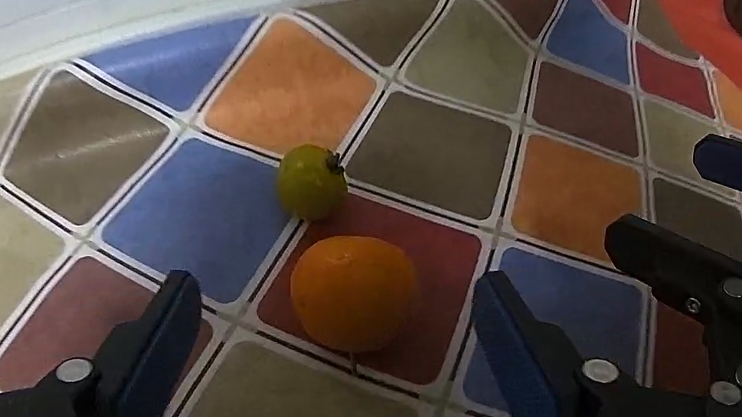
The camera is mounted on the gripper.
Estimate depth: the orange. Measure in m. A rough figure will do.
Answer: 0.13 metres
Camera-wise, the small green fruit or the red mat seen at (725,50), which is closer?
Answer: the small green fruit
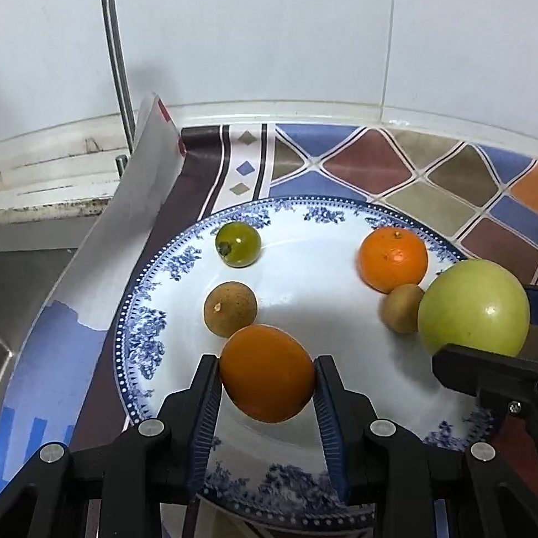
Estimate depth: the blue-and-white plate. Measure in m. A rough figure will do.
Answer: 0.20 metres
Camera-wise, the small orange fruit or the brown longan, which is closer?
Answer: the small orange fruit
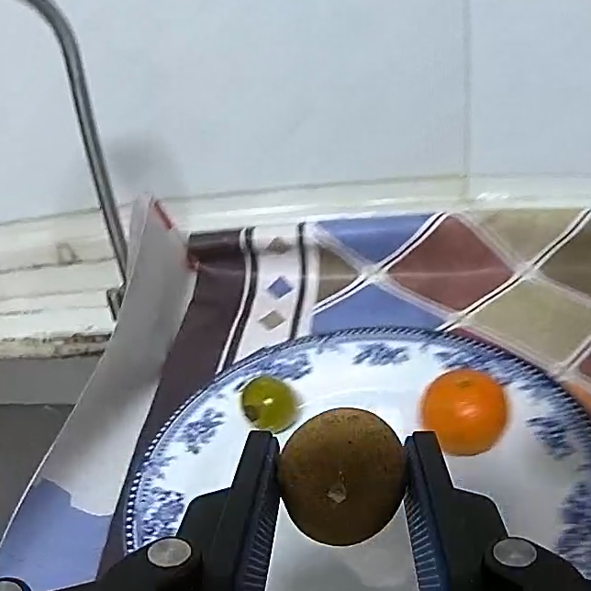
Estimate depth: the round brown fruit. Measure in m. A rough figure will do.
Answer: 0.10 metres
